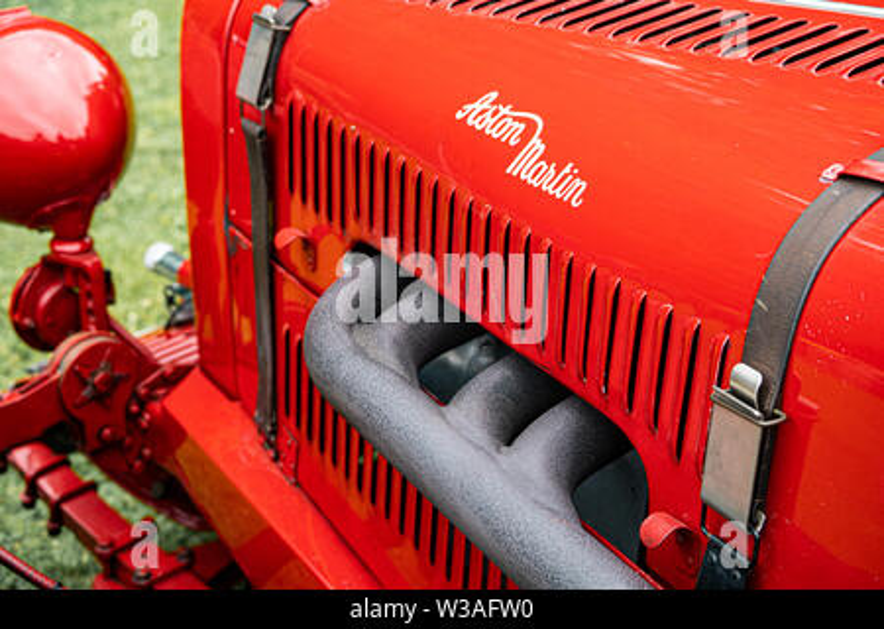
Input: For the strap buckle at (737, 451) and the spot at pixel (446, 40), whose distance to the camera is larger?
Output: The spot at pixel (446, 40).
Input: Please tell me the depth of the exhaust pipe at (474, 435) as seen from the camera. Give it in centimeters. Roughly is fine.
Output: 132 centimeters.
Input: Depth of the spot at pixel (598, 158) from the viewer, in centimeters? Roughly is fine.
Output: 126 centimeters.
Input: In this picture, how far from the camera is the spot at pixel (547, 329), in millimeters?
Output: 1321 millimeters.
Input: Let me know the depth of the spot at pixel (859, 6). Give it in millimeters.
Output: 1324 millimeters.
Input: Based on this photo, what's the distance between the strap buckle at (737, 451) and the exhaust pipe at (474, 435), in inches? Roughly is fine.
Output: 11 inches.
